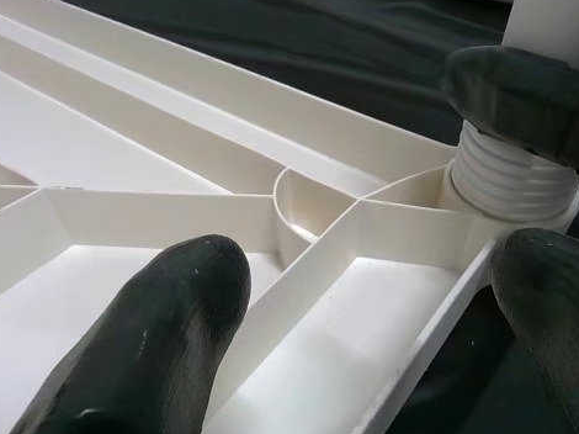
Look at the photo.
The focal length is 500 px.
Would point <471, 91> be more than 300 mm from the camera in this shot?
No
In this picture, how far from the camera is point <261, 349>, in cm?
Estimated at 16.6 cm.
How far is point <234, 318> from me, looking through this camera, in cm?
9.3 cm or so.
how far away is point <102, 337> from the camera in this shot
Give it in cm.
It's about 6.6 cm away.
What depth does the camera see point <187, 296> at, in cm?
I'd say 7.5 cm.
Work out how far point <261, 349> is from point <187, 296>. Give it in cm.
Somewhere around 9.7 cm.
